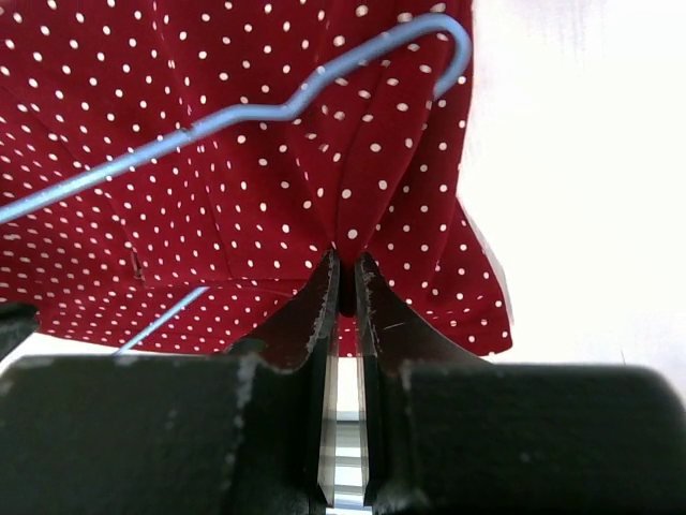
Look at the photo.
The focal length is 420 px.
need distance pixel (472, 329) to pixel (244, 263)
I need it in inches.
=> 5.2
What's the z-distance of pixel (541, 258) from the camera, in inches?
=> 8.5
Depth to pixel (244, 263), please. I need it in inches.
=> 9.4
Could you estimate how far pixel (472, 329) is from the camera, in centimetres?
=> 22.9
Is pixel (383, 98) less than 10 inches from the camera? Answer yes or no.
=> yes
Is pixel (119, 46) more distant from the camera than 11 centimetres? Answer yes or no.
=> yes
